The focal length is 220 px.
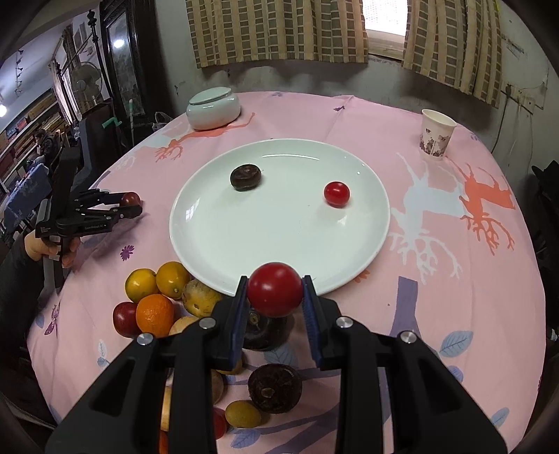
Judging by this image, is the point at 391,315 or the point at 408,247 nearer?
the point at 391,315

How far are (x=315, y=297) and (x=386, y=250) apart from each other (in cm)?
15.5

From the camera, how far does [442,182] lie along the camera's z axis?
0.267 m

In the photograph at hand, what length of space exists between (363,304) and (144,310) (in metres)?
0.202

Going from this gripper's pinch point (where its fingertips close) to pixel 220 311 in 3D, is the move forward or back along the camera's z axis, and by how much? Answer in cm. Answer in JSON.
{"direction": "back", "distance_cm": 4.0}

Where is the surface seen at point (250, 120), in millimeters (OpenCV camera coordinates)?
(-62, -251, 454)

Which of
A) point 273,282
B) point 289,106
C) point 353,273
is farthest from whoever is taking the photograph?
point 289,106

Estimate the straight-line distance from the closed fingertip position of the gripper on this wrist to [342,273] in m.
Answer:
0.078

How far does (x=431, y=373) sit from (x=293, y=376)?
113mm

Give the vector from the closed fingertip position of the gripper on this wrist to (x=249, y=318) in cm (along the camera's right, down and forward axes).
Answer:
(-2.4, 3.9, 3.8)

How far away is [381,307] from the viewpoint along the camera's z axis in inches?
6.93

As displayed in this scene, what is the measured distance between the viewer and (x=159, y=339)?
0.069 meters

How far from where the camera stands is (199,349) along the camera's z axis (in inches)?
2.48

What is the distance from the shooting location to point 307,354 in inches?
6.26

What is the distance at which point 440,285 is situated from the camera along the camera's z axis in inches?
6.86

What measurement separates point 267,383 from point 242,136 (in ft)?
1.359

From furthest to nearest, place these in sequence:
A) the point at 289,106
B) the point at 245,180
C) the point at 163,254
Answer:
the point at 289,106 > the point at 245,180 > the point at 163,254

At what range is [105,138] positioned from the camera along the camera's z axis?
1297 millimetres

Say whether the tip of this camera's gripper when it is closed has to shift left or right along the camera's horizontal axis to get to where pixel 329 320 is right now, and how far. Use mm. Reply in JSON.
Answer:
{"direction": "right", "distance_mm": 21}

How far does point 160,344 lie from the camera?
68 millimetres

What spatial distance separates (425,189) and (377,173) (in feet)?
0.265

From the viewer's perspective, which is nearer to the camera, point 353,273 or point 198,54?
point 353,273

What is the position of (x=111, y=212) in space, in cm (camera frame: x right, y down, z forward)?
(-22.7, -2.2, 23.1)

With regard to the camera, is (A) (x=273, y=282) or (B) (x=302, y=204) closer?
(A) (x=273, y=282)

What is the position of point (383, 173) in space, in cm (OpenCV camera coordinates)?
(16.4, -8.5, 29.6)

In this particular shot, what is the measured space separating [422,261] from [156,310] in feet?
0.901

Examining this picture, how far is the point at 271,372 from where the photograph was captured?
0.135 metres
